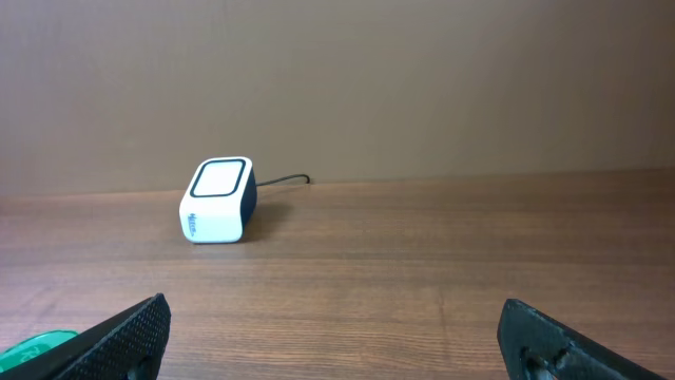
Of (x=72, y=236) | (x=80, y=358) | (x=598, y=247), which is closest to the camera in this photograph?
(x=80, y=358)

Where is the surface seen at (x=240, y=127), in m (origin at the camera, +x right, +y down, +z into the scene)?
(-0.168, -0.110, 0.615)

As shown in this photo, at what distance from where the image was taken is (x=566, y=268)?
37.3 centimetres

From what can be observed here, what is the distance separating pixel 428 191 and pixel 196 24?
0.465 meters

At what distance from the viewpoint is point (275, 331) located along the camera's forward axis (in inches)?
12.95

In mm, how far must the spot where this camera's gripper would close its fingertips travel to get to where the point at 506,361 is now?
48

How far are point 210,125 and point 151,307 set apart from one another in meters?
0.580

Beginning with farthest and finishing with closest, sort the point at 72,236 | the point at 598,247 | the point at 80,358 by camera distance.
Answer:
1. the point at 72,236
2. the point at 598,247
3. the point at 80,358

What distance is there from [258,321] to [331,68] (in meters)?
0.399

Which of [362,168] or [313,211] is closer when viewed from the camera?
[313,211]

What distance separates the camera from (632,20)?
48.7 cm

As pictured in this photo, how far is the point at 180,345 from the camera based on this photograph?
0.324 metres

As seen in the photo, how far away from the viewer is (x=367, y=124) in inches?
23.26

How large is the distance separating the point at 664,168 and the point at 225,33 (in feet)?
2.503

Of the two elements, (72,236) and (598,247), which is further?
(72,236)

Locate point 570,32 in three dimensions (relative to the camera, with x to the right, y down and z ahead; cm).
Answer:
(34.9, -23.1, 50.1)

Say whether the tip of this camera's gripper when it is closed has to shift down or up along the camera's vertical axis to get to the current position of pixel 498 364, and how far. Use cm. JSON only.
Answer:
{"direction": "down", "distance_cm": 10.9}

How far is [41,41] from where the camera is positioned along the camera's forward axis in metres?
0.581

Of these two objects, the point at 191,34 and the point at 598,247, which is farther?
the point at 191,34

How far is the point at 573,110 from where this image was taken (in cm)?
54.9

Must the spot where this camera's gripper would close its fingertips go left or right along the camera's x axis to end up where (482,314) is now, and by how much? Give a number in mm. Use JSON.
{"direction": "right", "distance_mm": 142}

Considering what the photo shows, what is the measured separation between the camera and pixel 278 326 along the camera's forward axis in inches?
13.21

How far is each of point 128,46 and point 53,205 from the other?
0.356m

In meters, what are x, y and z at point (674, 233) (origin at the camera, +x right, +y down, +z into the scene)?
(0.411, 0.054, 0.410)

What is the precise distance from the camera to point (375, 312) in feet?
1.115

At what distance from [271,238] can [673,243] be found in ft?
1.615

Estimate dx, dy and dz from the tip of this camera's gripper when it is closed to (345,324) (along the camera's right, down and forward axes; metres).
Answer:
(0.011, 0.096, 0.235)
